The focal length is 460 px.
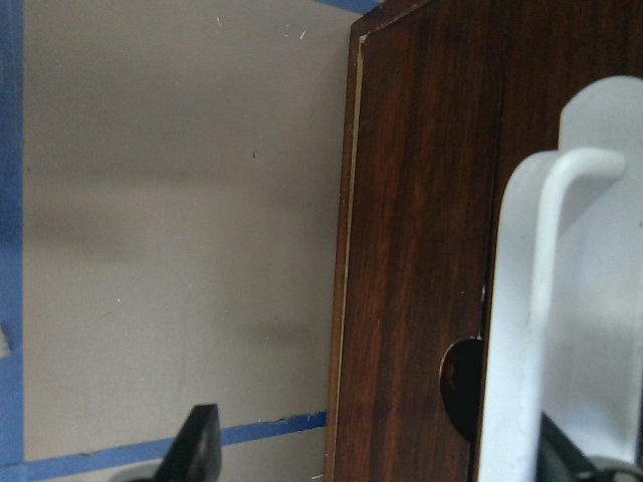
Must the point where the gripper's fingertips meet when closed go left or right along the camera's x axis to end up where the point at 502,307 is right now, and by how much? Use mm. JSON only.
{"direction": "right", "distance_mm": 37}

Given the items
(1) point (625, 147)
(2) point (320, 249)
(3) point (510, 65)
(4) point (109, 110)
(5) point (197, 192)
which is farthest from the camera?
(2) point (320, 249)

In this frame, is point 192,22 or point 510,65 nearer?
point 510,65

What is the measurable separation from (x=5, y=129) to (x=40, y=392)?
0.386 ft

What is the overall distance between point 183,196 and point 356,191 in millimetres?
91

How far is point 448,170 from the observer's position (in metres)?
0.194

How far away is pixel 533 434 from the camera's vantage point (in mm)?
119

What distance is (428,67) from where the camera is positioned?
20.7cm

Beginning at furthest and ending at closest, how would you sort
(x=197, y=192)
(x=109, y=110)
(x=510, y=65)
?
1. (x=197, y=192)
2. (x=109, y=110)
3. (x=510, y=65)

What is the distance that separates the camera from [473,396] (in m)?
0.179

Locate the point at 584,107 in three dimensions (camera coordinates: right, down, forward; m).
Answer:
(0.074, -0.037, 0.133)

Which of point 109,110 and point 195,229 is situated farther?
point 195,229

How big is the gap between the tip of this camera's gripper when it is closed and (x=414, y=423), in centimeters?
6.2

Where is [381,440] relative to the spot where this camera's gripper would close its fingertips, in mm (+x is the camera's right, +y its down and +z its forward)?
(16, 41, 72)

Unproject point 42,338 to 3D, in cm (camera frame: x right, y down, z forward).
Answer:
(-12.8, 4.6, 20.9)

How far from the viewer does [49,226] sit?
20.6cm

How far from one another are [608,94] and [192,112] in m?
0.179

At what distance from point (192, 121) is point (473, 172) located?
0.452ft

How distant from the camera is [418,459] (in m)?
0.207

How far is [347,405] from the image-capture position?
0.259 meters

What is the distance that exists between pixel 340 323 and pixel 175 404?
97 mm

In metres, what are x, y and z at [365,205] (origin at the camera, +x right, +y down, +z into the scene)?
(0.020, -0.017, 0.248)

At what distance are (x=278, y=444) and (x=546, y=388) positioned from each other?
176 mm

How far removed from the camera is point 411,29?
8.60 inches

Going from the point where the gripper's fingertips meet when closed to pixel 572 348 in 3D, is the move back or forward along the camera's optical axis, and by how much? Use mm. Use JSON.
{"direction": "back", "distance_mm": 23}

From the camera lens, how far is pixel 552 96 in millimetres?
153

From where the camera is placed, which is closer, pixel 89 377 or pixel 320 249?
pixel 89 377
